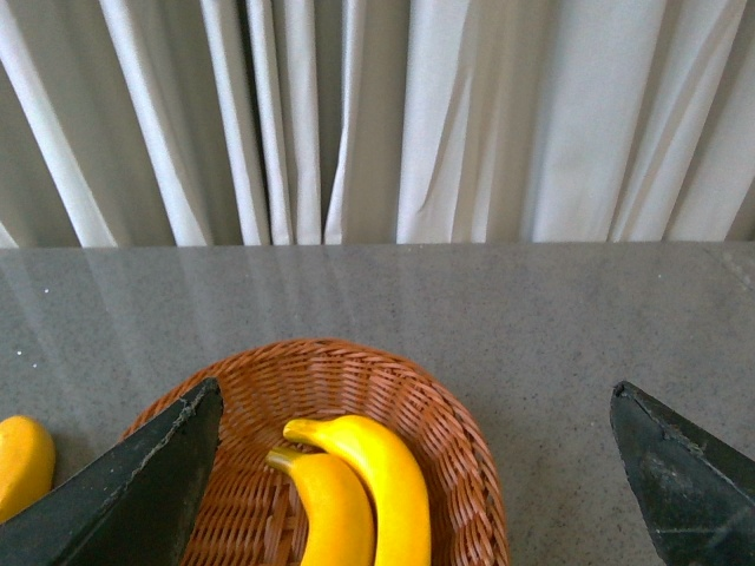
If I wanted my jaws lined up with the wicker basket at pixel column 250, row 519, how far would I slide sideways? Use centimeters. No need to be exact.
left: 9 cm
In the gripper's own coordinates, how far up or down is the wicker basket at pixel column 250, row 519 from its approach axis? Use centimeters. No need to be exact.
down: 22 cm
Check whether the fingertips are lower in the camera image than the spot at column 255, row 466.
no
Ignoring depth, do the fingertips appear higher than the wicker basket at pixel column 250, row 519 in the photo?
yes
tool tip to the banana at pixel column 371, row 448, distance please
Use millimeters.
226 mm
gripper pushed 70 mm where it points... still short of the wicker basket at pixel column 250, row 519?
yes
